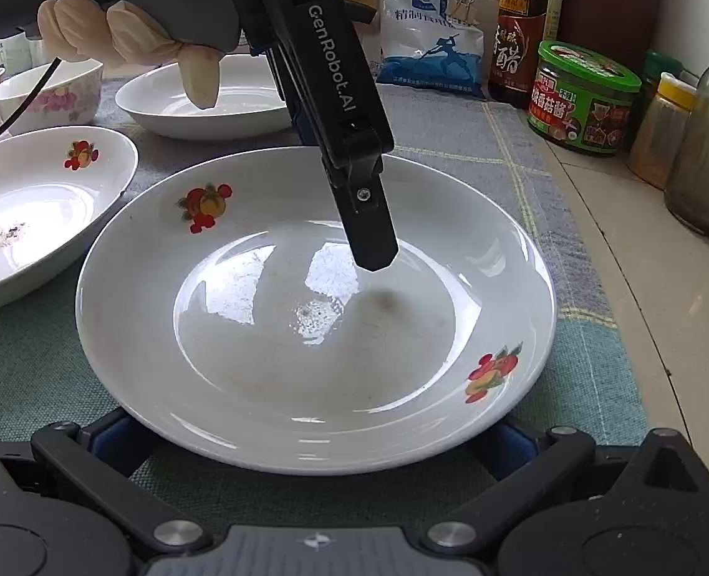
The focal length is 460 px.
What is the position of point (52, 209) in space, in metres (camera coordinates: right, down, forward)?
(-0.174, -0.046, 0.226)

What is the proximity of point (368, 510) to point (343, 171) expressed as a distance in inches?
4.14

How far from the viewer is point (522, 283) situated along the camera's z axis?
0.17 m

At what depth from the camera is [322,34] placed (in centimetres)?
11.6

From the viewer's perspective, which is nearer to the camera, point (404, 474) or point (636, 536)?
point (636, 536)

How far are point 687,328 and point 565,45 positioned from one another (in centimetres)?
30.8

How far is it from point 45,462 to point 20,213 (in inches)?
8.69

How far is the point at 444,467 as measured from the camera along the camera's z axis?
5.28 inches

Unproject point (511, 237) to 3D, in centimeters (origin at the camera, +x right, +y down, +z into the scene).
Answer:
(6.6, -2.1, 18.8)

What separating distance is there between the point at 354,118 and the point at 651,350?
6.83 inches

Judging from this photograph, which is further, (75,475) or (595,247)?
(595,247)

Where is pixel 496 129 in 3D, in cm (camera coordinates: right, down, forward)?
(12.3, -13.4, 36.9)

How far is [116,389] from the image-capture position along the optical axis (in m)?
0.10

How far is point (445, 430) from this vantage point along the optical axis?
0.378 ft

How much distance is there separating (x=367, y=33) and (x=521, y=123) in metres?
0.20

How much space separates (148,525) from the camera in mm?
56

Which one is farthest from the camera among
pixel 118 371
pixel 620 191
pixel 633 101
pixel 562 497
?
pixel 633 101

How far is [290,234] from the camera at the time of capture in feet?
0.72

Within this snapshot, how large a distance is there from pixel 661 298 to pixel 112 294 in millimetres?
270

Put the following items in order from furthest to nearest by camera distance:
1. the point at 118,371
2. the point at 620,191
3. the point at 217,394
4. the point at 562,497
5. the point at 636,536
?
the point at 620,191, the point at 217,394, the point at 118,371, the point at 562,497, the point at 636,536

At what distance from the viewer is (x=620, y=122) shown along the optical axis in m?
0.34

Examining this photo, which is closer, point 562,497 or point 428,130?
point 562,497

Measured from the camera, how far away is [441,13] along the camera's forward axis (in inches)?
17.12
